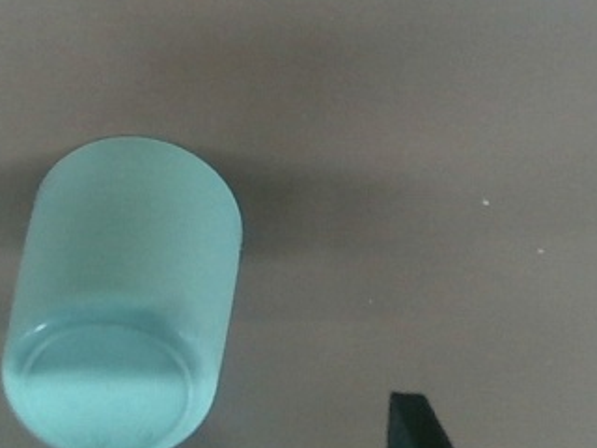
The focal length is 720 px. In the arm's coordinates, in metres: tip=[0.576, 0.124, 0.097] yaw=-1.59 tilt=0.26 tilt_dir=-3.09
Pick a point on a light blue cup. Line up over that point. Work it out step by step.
Light blue cup: pixel (124, 294)
Where the gripper would land: (184, 361)
Error right in the image ≈ -0.015 m
Error up in the image ≈ 0.016 m
Image right, in the arm's axes = (cos(yaw), sin(yaw)) = (cos(-1.59), sin(-1.59)) = (-0.019, -1.000)
Image up, in the arm's axes = (-sin(yaw), cos(yaw)) = (1.000, -0.019)
Move = error right × image right + error up × image up = -0.015 × (-0.019, -1.000) + 0.016 × (1.000, -0.019) = (0.016, 0.015) m
Target = tip + move = (0.576, 0.124) + (0.016, 0.015) = (0.592, 0.139) m
Distance to move = √(0.016² + 0.015²) = 0.022 m
Lined up to begin with (within 0.02 m)? 0.022 ≥ 0.02, so no
